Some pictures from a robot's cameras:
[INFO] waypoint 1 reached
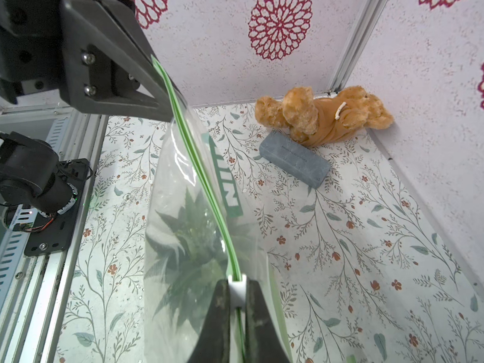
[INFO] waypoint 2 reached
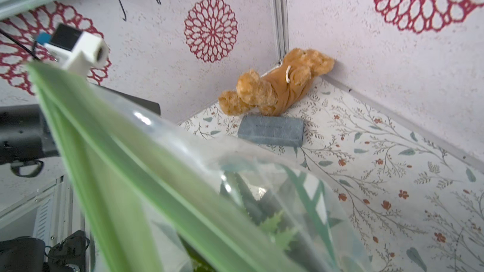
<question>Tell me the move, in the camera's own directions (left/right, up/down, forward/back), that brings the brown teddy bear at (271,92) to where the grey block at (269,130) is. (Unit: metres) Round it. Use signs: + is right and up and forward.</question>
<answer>(0.00, -0.08, 0.03)</answer>
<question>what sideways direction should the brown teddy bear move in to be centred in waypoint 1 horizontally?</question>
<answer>left</answer>
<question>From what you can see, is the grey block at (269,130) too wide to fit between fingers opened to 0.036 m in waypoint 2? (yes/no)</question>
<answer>Yes</answer>
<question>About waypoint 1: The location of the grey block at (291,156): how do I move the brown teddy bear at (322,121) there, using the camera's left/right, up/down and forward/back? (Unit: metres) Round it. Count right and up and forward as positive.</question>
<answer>(-0.06, -0.07, 0.02)</answer>
